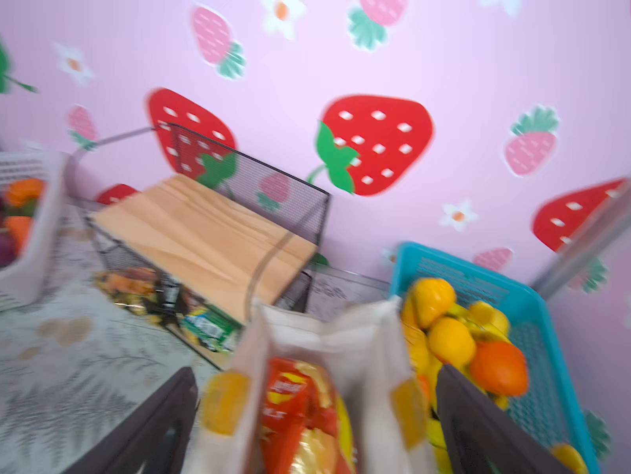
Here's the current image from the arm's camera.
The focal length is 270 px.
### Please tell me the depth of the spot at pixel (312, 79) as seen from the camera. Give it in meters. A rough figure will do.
About 0.40m from the camera.

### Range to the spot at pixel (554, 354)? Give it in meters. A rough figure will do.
0.40m.

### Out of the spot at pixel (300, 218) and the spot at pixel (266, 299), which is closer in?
The spot at pixel (266, 299), I think.

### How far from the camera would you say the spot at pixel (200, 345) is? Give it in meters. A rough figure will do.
It's 0.41m away.

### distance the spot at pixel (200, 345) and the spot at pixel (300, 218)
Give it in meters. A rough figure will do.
Around 0.28m.

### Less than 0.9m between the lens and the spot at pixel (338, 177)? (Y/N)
Y

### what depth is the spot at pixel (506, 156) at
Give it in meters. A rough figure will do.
The depth is 0.40m.

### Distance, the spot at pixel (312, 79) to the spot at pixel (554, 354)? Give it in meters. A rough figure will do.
I get 0.53m.

